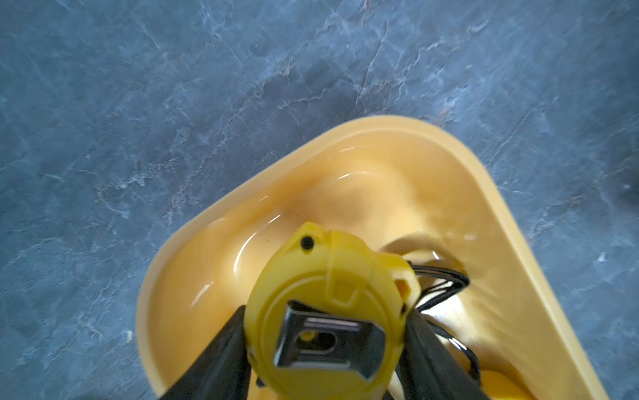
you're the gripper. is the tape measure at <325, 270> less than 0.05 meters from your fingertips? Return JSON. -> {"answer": true}
